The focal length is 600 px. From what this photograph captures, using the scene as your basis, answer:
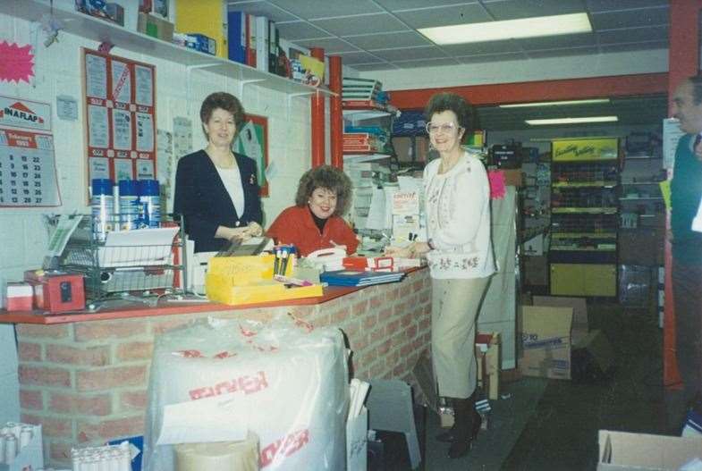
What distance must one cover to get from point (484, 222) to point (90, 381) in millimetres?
1832

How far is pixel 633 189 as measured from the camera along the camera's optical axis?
391 inches

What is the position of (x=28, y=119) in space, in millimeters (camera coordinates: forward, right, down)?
(2744, -1484, -534)

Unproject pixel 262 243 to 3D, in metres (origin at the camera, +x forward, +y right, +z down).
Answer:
(2.46, -0.36, 0.03)

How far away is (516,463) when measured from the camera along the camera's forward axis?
294 centimetres

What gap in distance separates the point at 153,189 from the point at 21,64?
3.57ft

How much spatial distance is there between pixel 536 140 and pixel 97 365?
10482 millimetres

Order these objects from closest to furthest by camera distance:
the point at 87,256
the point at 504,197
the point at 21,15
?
1. the point at 87,256
2. the point at 21,15
3. the point at 504,197

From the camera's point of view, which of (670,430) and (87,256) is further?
(670,430)

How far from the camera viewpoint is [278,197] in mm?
4891

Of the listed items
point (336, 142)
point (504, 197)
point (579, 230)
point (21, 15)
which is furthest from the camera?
point (579, 230)

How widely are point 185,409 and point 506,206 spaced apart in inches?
130

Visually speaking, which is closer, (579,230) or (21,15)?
(21,15)

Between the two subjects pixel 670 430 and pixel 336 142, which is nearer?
pixel 670 430

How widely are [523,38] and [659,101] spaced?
12.9 feet

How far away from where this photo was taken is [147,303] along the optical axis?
6.77 feet

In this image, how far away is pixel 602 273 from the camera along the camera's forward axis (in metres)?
8.69

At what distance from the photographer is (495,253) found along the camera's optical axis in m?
4.42

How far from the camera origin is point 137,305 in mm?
2039

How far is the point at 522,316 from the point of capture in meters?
4.67

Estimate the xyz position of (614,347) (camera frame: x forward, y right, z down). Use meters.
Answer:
(5.50, 2.43, 1.03)

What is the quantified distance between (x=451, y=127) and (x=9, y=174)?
2025 millimetres

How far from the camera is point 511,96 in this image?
5.78 m
